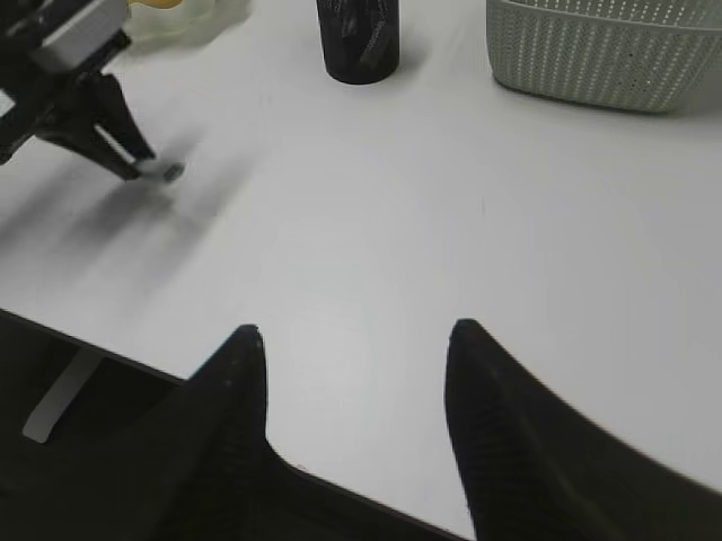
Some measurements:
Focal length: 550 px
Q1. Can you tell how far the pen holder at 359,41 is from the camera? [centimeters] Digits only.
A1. 49.6

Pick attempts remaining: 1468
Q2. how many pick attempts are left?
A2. 1468 pick attempts

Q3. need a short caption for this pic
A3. Robot grippers over a white tabletop

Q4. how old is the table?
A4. Can't tell from the photo

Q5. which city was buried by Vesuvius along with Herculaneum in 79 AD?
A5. Pompeii

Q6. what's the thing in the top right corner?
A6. It's a grey basket with a woven-looking texture.

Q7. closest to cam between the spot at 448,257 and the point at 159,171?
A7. spot at 448,257

